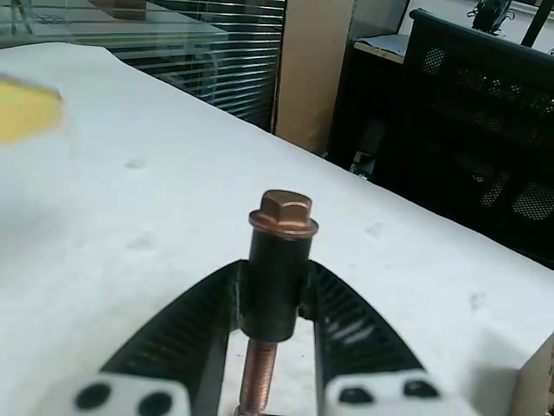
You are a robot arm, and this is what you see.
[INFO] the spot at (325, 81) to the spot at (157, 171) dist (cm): 108
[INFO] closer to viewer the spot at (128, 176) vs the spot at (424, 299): spot at (424, 299)
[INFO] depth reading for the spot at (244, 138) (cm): 51
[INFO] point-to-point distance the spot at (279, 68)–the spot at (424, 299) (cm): 91
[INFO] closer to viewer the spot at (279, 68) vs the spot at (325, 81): spot at (279, 68)
